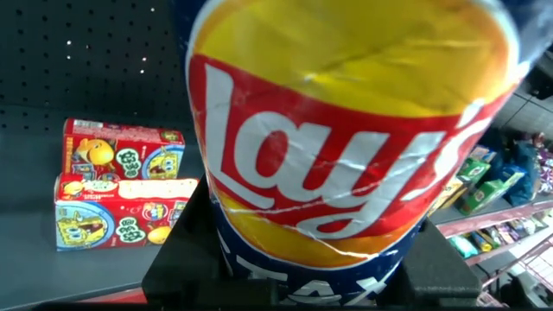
1. the depth at the point at <107, 222>?
A. 120.7 cm
B. 15.8 cm
C. 61.3 cm
D. 31.1 cm
D
2. Give me the depth of the point at <50, 276>.
A. 29.9 cm
B. 14.5 cm
C. 7.0 cm
D. 61.8 cm
A
3. Looking at this photo, what's the depth of the point at <140, 40>?
A. 77.7 cm
B. 144.0 cm
C. 42.0 cm
D. 266.6 cm
C
